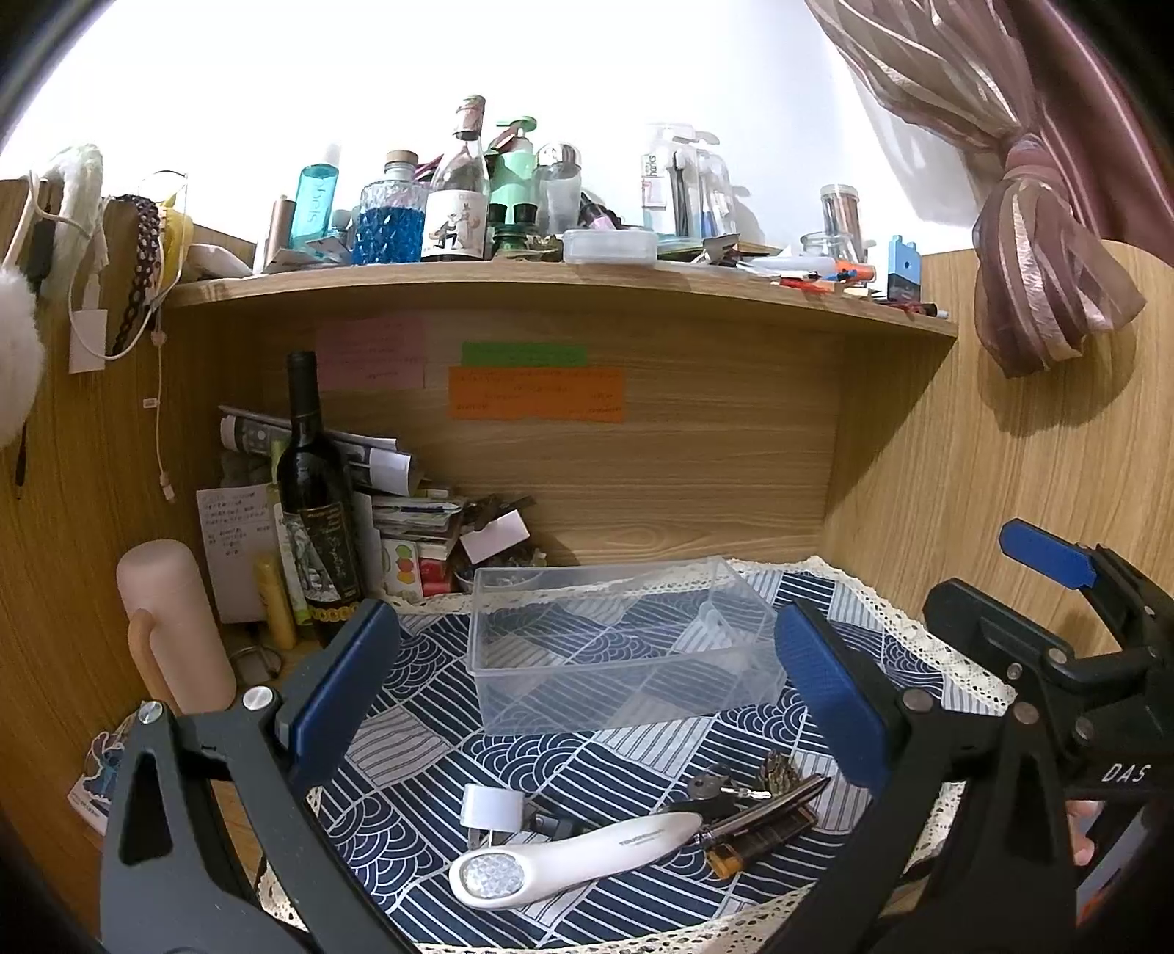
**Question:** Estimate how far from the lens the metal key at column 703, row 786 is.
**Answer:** Maybe 0.250 m.

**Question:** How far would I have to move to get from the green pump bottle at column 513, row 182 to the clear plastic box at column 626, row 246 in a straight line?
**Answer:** Close to 0.209 m.

